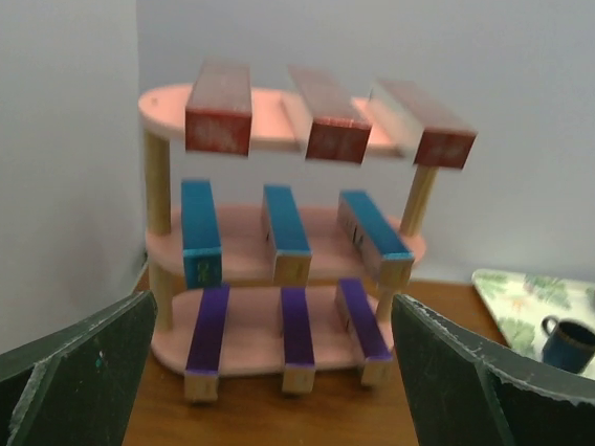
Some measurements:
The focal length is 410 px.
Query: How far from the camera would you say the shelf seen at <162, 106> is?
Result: Close to 0.446 metres.
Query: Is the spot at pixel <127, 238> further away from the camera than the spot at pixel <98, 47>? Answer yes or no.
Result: Yes
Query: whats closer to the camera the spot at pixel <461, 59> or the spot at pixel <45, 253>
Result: The spot at pixel <45, 253> is in front.
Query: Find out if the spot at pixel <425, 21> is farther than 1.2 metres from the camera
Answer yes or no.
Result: No
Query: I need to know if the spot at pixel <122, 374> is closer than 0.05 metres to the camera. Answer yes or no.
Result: No
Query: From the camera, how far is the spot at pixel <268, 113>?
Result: About 0.481 metres from the camera.
